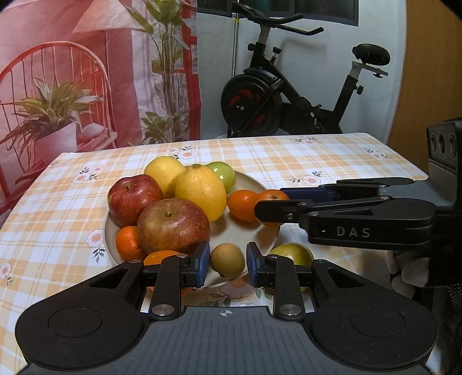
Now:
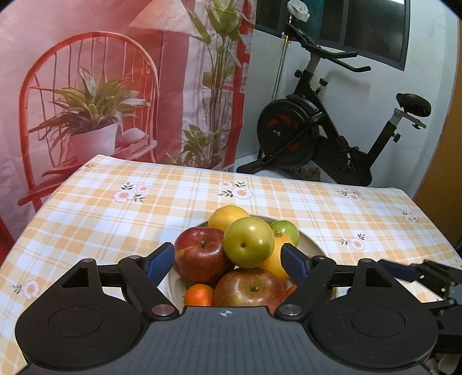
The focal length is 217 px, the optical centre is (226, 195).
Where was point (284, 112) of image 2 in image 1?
[244, 86]
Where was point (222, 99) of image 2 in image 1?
[174, 82]
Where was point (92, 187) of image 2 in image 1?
[55, 179]
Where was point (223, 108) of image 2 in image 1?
[178, 91]
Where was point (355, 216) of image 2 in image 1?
[309, 157]
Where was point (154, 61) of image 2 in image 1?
[100, 59]
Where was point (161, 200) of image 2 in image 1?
[112, 174]
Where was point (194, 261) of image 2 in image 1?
[119, 203]
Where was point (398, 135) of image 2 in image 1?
[360, 87]
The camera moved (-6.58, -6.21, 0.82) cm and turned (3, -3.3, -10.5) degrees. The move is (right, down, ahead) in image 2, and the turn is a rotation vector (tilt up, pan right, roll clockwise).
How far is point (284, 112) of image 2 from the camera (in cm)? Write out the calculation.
In image 1: (244, 86)
Lens distortion: too large to triangulate
Estimated depth ≈ 127.5 cm
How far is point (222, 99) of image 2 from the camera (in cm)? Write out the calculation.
In image 1: (174, 82)
Lens distortion: too large to triangulate
Estimated depth ≈ 82.7 cm
